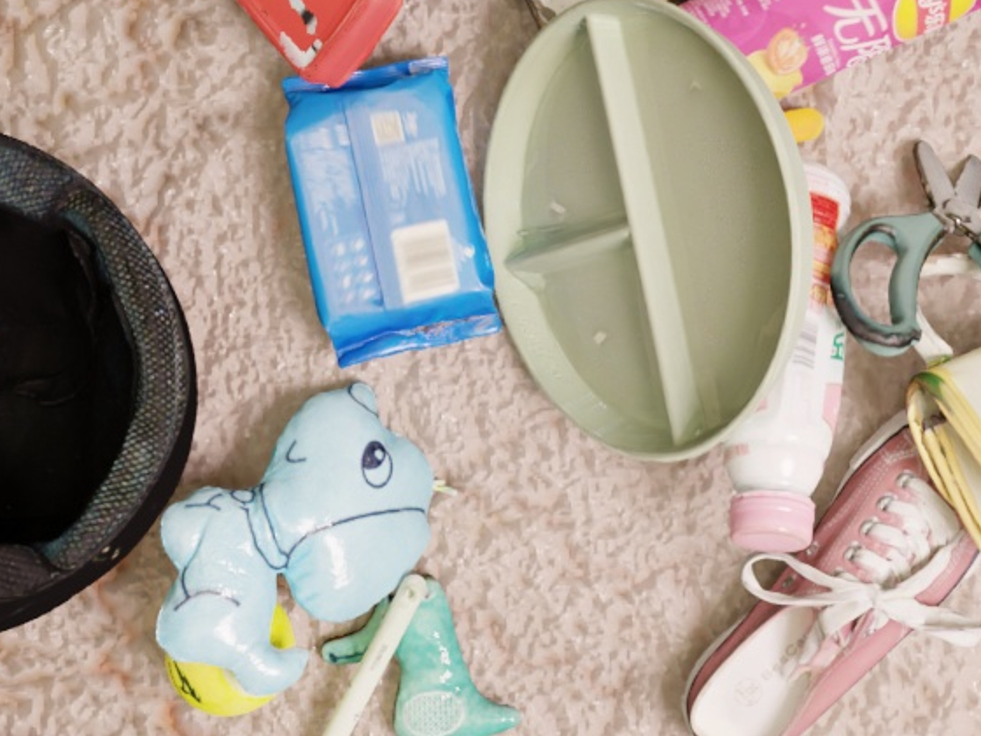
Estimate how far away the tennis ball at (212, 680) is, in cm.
82.7
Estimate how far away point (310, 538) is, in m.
0.795
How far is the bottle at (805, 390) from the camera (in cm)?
81.3
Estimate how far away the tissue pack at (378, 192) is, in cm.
85.0
